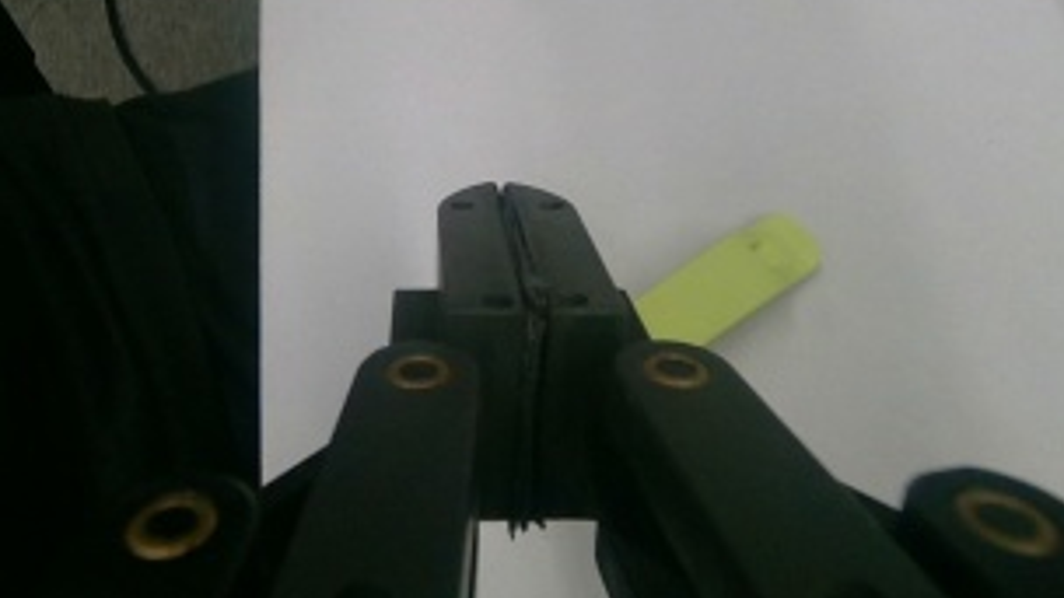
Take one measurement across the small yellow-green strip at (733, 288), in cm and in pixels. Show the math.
Actual span ~ 1.3 cm
Edges: (707, 250), (751, 314)
Span in pixels = sqrt((751 - 707)**2 + (314 - 250)**2) = 78 px
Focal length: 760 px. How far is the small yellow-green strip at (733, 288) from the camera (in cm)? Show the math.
Depth = focal length * actual span / span in pixels = 760 * 1.3 / 78 = 12.7 cm
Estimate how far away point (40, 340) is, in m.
0.22
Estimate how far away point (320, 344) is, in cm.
14.6
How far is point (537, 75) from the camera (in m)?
0.16
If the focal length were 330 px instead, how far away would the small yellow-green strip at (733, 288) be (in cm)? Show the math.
Depth = focal length * actual span / span in pixels = 330 * 1.3 / 78 = 5.5 cm
